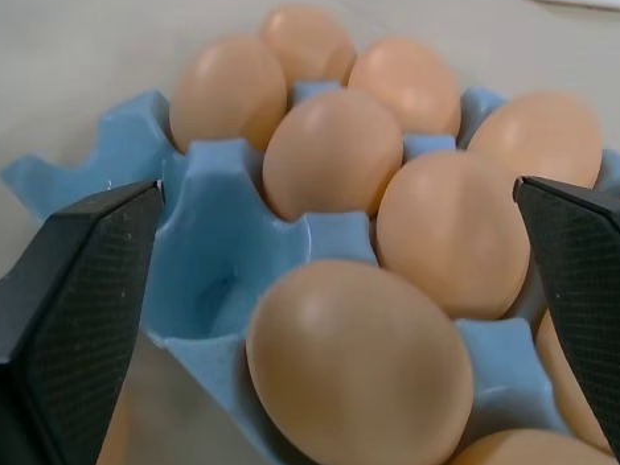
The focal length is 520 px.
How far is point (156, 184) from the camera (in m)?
0.101
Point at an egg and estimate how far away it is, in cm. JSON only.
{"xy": [362, 369], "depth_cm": 10.5}
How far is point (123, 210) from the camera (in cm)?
8.2
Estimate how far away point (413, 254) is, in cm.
13.8
